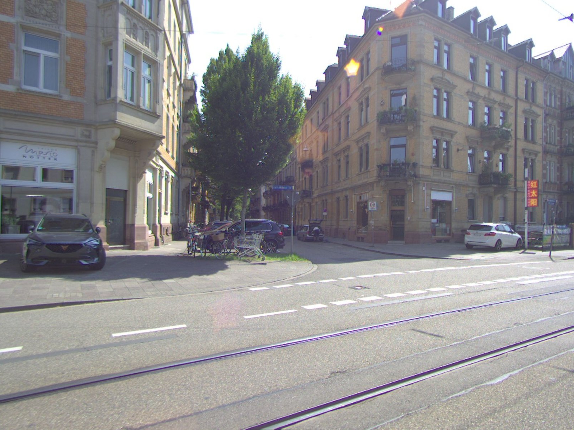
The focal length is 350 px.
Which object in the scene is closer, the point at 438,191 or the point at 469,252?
the point at 469,252

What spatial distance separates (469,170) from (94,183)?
86.9 ft

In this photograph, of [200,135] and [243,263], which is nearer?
[243,263]

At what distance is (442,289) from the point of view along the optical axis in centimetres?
768

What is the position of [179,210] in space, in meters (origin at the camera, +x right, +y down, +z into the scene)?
(-9.54, -0.34, 31.29)

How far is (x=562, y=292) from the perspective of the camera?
7444mm

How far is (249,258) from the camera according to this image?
12742mm

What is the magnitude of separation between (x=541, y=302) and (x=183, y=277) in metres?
7.59

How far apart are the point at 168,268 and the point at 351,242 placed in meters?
16.9

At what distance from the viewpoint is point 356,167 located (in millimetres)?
29590

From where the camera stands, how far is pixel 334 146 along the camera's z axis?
35754mm

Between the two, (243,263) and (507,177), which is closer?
(243,263)

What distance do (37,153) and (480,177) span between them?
29.6 meters

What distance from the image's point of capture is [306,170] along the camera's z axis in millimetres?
46977

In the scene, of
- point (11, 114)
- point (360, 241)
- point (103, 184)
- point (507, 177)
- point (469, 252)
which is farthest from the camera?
point (507, 177)

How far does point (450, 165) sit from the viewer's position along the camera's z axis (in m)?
26.9

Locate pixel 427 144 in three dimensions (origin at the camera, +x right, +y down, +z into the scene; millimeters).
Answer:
(10057, -4842, 25478)

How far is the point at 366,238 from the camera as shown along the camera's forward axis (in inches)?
1062

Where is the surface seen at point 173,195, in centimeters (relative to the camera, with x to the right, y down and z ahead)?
(-903, -152, 2787)

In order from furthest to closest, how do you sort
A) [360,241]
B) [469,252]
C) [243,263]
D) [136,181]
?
[360,241], [469,252], [136,181], [243,263]

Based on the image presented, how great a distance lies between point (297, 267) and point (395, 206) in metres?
20.7

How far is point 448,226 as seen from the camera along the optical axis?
26.9m

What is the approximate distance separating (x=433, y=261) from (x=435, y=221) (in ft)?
48.6
